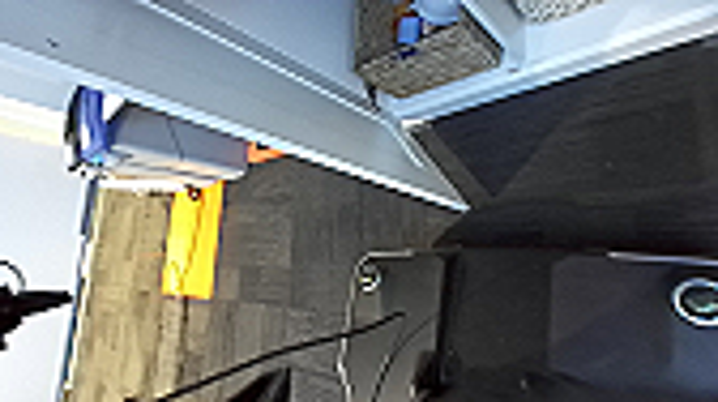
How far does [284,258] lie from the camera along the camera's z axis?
1.492 metres

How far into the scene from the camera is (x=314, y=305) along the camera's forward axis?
1.325m

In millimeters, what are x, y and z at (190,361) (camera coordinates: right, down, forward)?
(-766, 757, 1793)

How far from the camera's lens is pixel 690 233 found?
69.1 centimetres

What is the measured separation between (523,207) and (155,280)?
6.985 feet

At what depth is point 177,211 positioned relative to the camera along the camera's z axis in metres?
2.214

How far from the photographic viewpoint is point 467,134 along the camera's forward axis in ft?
3.459

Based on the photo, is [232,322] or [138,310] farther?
[138,310]

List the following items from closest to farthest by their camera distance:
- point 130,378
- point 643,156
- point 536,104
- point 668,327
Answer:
1. point 668,327
2. point 643,156
3. point 536,104
4. point 130,378

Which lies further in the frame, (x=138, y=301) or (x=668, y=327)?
(x=138, y=301)

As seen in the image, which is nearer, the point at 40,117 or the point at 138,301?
the point at 40,117

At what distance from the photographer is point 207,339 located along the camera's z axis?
1.737 metres

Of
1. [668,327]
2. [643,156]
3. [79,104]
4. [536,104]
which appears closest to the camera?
[668,327]

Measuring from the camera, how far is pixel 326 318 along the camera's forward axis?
4.165 feet

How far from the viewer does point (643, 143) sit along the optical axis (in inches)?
30.12

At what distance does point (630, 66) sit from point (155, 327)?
93.57 inches

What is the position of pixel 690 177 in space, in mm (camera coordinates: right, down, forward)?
(647, -51, 704)

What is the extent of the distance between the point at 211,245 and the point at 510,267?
1545 millimetres

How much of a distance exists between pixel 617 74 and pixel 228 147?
1.469m

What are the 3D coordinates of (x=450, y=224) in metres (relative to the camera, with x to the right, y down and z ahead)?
(0.282, 0.056, 1.038)

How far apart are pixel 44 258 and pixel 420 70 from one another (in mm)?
1921

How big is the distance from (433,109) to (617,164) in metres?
0.460

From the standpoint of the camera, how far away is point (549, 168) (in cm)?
88.8
